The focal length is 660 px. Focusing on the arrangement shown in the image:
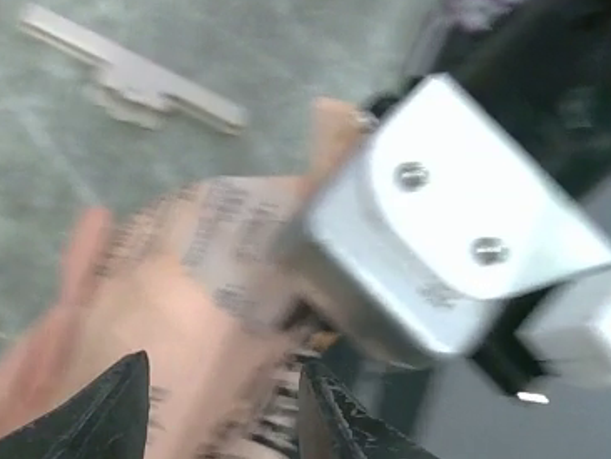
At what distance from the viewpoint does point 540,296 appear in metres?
0.125

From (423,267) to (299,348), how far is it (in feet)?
0.444

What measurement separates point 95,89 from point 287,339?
0.760ft

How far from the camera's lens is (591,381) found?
0.114 meters

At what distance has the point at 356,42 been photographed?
0.538 m

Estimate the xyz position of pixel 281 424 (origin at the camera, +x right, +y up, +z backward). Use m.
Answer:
(-0.009, -0.070, -0.230)

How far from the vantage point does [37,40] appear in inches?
15.62

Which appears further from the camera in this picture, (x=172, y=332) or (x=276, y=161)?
(x=276, y=161)

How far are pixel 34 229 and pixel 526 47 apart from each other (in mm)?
277

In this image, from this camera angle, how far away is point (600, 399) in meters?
0.551

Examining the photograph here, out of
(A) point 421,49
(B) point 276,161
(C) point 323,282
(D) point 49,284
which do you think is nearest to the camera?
(C) point 323,282

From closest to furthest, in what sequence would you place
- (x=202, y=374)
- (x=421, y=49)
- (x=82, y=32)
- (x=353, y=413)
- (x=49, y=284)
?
(x=353, y=413) → (x=202, y=374) → (x=49, y=284) → (x=82, y=32) → (x=421, y=49)

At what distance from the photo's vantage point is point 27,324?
1.115ft

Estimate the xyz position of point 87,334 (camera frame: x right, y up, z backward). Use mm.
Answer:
(-91, -44, -263)

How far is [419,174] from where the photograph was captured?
122 millimetres

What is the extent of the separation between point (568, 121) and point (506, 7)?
0.517 meters

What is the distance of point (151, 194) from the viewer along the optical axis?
0.403m

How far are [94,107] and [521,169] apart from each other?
0.327 meters

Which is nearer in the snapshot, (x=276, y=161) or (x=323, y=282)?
(x=323, y=282)

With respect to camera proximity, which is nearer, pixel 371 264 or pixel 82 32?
pixel 371 264

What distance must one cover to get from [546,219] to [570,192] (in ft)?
0.218

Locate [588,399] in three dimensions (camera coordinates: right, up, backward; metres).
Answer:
(0.231, -0.140, -0.542)

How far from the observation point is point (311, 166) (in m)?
0.475
